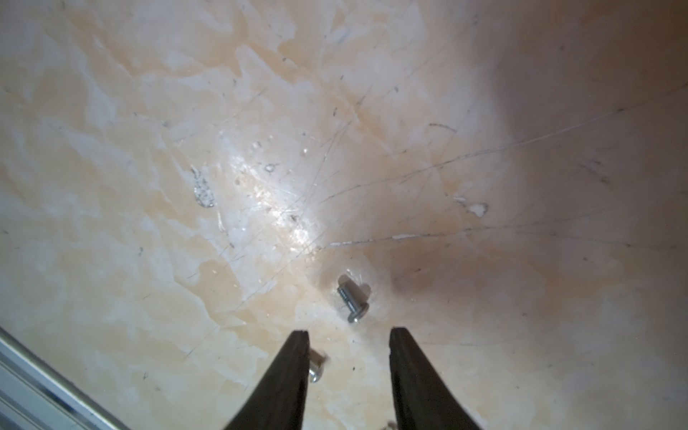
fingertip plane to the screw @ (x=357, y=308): 2.2 centimeters.
